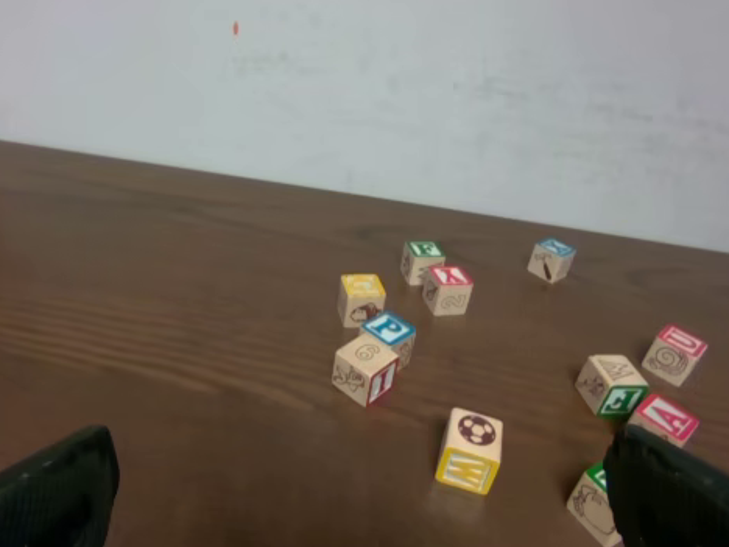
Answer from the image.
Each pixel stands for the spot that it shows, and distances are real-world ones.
Input: Tell me the distance between the point at (x=262, y=487) and the point at (x=309, y=127).
Output: 43 cm.
Input: Tell me the distance between the point at (x=13, y=332) and the point at (x=700, y=70).
Output: 66 cm.
Input: Tell me the distance between the point at (x=63, y=192) and the point at (x=207, y=504).
Output: 42 cm.
Input: the depth at the point at (x=700, y=70)?
Output: 52 cm.
